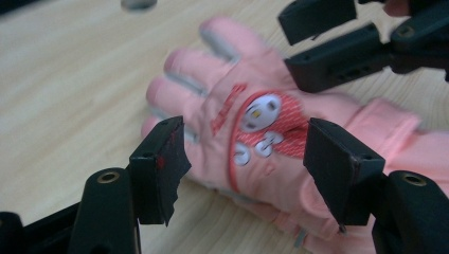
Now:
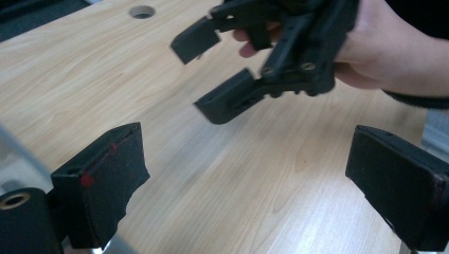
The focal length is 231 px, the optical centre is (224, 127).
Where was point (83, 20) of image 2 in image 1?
[56, 13]
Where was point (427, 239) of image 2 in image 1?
on the gripper
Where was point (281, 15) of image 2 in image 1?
out of view
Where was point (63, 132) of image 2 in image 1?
out of view
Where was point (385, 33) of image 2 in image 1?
out of view
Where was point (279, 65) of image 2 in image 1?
moved
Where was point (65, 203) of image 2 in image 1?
on the gripper
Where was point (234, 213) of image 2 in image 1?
out of view
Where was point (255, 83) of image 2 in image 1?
moved
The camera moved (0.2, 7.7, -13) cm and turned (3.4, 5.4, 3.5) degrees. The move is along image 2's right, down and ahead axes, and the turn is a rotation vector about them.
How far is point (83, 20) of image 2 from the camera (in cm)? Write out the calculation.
In image 1: (56, 13)
Lens distortion: small
Corrected for the turn = (56, 13) rotated by (-3.4, -5.4, -3.5) degrees = (19, 33)
Parallax in x = 19 − 83 = -64 px
Pixels from centre = 19 − 224 = -205 px
Depth = (focal length × move right − pixels from centre × move ahead) ÷ parallax = (231 × 0.2 − (-205) × (-13)) ÷ (-64) = (46.2 − 2665) ÷ (-64) = -2618.8 ÷ (-64) = 40.9 cm
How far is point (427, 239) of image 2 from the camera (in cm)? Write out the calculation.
In image 1: it moves with the camera, so can't triangulate
Estimated depth ≈ 6.2 cm
